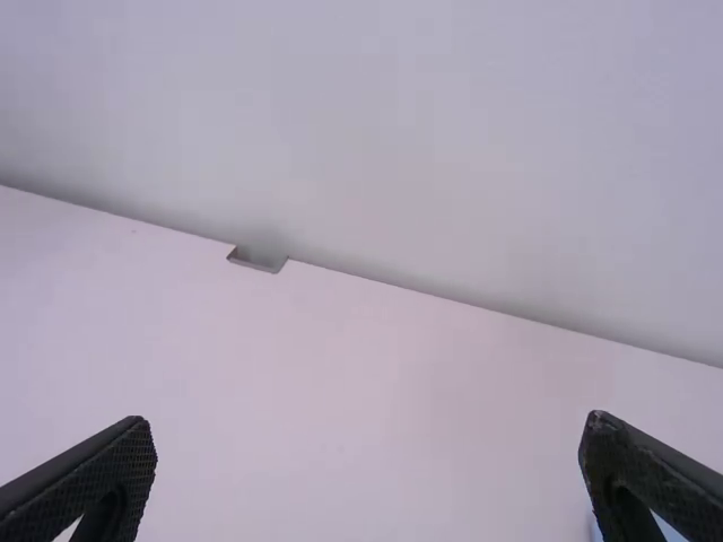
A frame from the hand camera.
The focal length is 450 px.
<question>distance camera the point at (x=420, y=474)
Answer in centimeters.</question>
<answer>32.9 centimeters</answer>
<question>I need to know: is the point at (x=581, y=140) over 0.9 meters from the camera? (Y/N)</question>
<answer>N</answer>
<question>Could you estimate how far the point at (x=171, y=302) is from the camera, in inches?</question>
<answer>17.4 inches</answer>
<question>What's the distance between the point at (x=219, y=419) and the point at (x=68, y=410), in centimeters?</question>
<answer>11.6 centimeters</answer>
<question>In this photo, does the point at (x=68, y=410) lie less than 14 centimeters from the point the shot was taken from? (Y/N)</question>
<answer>N</answer>
